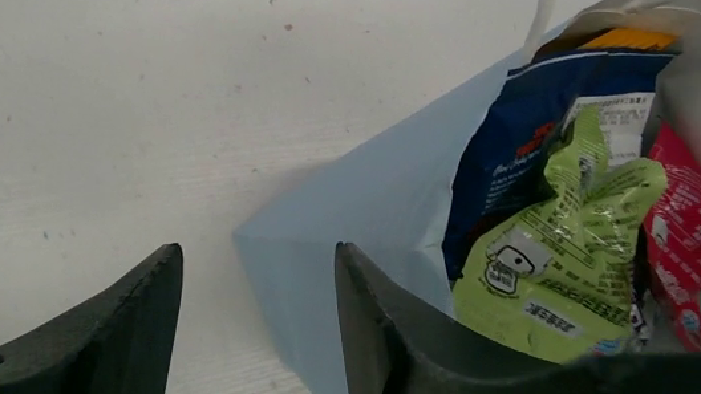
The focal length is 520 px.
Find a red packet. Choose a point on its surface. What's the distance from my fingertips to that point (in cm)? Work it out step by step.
Where the fingertips would meet: at (260, 250), depth ≈ 14.8 cm
Red packet: at (673, 223), depth ≈ 22.7 cm
Forward = object depth − fingertip depth = 22.7 − 14.8 = 7.9 cm
Right of the fingertips ≈ 17.9 cm
Down from the fingertips ≈ 0.2 cm
Straight-line distance = √(forward² + right² + down²) = √(7.9² + 17.9² + 0.2²) = 19.6 cm
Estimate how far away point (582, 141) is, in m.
0.197
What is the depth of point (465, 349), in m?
0.076
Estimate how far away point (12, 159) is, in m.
0.365
